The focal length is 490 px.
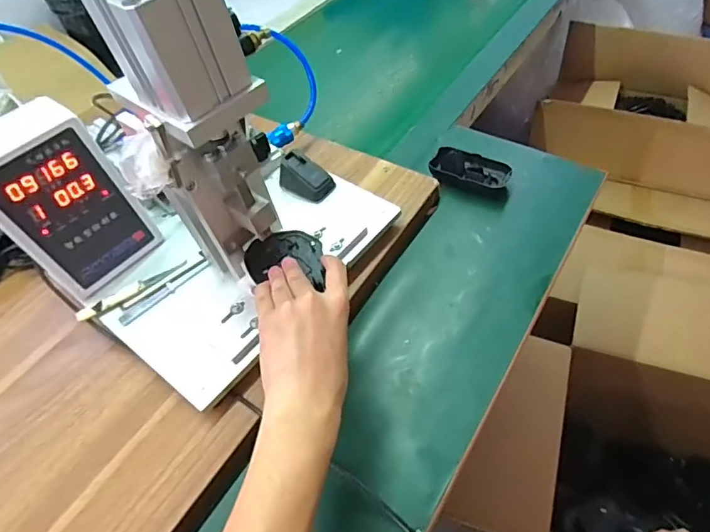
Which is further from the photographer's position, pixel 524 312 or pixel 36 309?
pixel 36 309

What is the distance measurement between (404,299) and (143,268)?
29.7cm

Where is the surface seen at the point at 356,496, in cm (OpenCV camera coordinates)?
(0.4, 20.6, 45.2)

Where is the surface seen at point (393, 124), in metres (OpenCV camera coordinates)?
(0.064, -0.227, 0.771)

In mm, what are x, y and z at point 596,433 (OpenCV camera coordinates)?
(542, 375, 1047)

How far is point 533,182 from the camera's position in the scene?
25.36 inches

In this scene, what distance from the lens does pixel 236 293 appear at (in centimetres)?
53.4

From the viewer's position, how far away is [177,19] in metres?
0.305

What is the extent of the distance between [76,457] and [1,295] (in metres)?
0.247

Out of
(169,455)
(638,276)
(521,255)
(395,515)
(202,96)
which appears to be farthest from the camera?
(638,276)

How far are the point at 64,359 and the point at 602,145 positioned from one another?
3.414 ft

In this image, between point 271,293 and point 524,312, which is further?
point 524,312

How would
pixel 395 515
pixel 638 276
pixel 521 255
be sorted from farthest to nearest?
pixel 638 276 > pixel 521 255 > pixel 395 515

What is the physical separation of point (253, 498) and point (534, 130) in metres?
0.958

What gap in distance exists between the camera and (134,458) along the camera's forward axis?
491mm

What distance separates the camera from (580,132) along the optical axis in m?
1.029

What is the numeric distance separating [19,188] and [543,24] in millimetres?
896

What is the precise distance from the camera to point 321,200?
61.3 cm

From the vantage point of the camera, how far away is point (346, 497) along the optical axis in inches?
17.75

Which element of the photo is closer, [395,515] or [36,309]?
[395,515]

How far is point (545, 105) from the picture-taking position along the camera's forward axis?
3.268 ft

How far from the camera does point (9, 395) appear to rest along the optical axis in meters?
0.553

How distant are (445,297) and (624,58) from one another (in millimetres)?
1132
